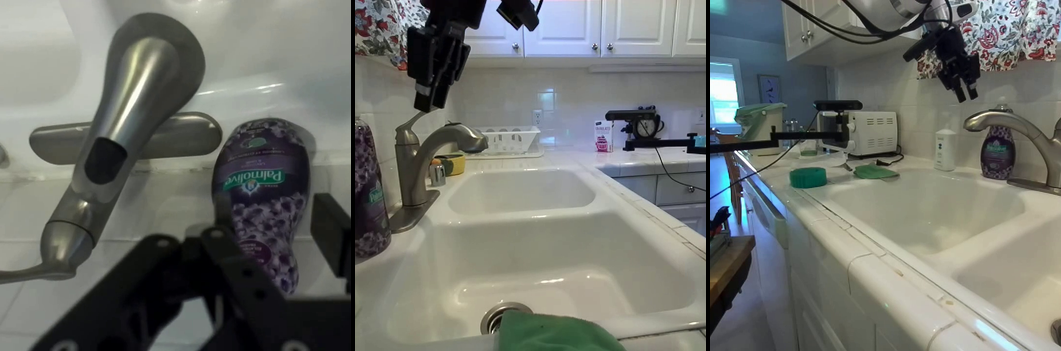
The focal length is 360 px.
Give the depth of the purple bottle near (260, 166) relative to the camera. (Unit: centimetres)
about 34.0 centimeters
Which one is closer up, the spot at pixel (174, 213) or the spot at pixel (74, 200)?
the spot at pixel (74, 200)
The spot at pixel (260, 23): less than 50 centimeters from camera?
yes
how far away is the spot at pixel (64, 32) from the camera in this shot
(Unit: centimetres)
about 60.0 centimeters
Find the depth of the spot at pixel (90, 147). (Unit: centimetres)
about 21.9 centimeters
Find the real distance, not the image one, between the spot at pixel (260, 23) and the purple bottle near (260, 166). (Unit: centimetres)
about 16.0 centimeters
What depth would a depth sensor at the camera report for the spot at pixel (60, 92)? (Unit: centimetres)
about 47.1 centimeters
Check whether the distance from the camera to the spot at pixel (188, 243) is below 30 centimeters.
yes
